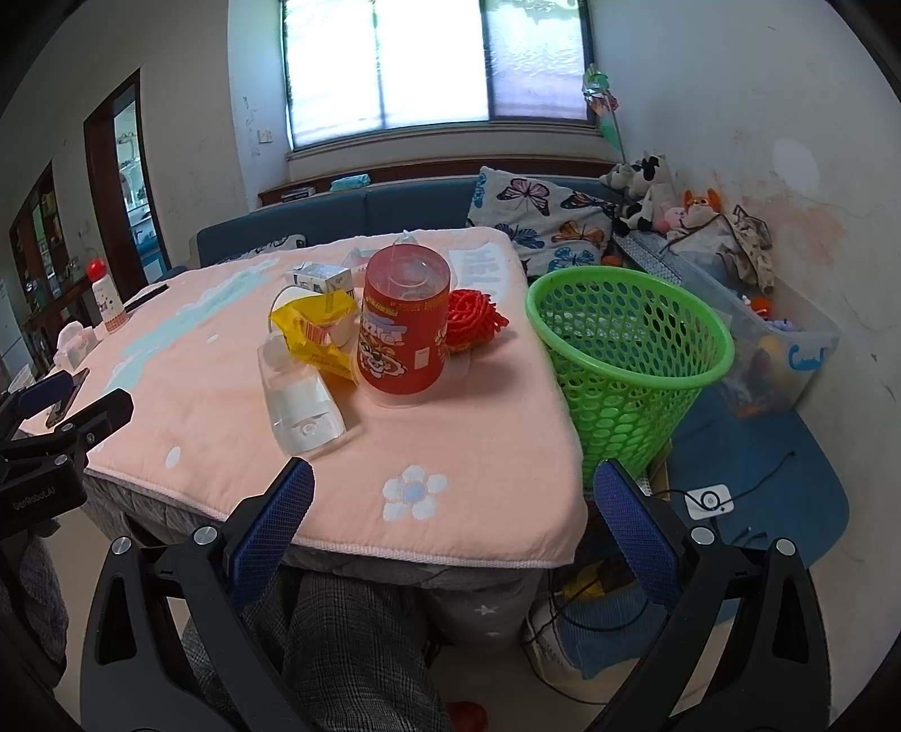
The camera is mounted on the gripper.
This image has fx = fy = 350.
Imagine the robot picked up the red snack tub at (x=403, y=338) and placed it at the milk carton at (x=319, y=279). Would it have moved the object closer to the camera or farther from the camera? Answer: farther
Is the red snack tub at (x=403, y=338) narrow enough for gripper fingers that max out at 5 in? Answer: yes
